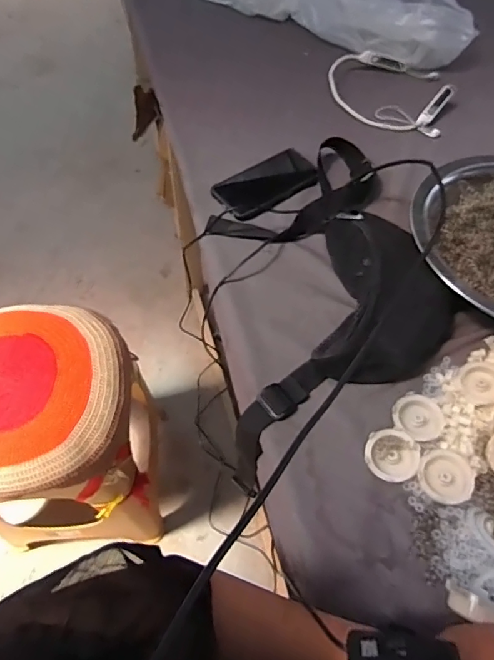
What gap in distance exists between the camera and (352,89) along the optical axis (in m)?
0.859

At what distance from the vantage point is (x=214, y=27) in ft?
3.135

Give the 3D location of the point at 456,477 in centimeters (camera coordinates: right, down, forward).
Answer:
(21.3, 15.0, 48.2)

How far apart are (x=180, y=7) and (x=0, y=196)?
0.892 m

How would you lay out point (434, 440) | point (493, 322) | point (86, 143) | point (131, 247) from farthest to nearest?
point (86, 143), point (131, 247), point (493, 322), point (434, 440)

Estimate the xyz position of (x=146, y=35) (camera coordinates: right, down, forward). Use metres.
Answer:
(-0.197, -0.574, 0.927)

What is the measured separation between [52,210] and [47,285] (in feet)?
0.856

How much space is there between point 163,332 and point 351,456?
2.914 ft

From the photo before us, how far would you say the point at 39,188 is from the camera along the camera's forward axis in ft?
5.126

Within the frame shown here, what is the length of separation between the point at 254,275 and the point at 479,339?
0.966ft

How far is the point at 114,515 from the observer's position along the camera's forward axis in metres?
0.941

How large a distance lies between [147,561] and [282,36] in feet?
3.194

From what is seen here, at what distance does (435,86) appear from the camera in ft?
2.829

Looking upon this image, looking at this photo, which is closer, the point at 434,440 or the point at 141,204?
the point at 434,440

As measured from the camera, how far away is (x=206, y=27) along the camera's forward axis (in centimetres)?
95.6

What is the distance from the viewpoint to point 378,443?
504mm

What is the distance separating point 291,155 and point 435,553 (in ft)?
1.911

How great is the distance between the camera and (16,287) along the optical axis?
4.669ft

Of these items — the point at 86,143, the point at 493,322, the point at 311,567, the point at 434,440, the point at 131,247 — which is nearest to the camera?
the point at 311,567

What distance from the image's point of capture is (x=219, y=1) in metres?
1.010

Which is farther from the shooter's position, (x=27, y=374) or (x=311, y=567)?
(x=27, y=374)

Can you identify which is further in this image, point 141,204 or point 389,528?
point 141,204

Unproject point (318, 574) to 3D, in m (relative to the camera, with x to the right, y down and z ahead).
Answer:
(0.067, 0.228, 0.444)
